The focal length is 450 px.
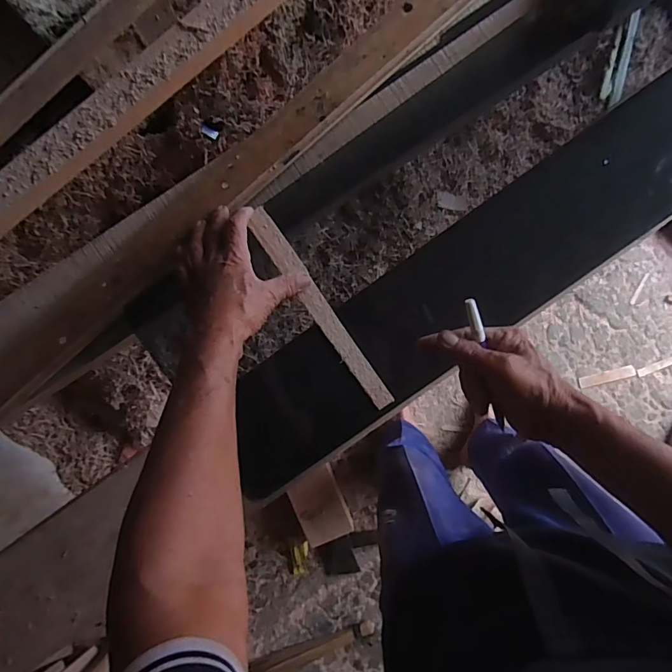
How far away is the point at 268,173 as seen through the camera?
0.536m

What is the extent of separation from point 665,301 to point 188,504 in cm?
132.5

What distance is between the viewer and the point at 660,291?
3.898 feet

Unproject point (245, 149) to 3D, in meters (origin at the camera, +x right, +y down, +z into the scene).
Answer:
(-0.107, -0.220, 0.535)

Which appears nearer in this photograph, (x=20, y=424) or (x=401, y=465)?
(x=401, y=465)

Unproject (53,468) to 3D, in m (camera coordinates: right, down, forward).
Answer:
(-0.674, 0.317, 1.081)

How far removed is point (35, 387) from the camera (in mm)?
547

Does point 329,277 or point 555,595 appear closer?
point 555,595

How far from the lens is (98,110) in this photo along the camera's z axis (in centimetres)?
58.0

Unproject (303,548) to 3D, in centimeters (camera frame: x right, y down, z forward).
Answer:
(-8.4, 55.8, 118.6)

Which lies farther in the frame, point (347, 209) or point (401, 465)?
point (347, 209)

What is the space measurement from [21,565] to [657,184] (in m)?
0.857

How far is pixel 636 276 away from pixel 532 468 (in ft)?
2.350

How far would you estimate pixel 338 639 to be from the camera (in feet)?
3.950

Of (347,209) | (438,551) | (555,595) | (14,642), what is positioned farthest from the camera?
(347,209)

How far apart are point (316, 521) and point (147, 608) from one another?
94.4 cm

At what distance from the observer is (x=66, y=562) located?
0.546 meters

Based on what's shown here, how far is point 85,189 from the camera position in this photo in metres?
0.807

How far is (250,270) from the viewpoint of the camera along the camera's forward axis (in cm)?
47.1

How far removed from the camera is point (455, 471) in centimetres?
120.2

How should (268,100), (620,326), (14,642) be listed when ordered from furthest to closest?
1. (620,326)
2. (268,100)
3. (14,642)

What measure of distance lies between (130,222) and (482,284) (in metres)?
0.435

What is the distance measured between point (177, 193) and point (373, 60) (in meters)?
0.281
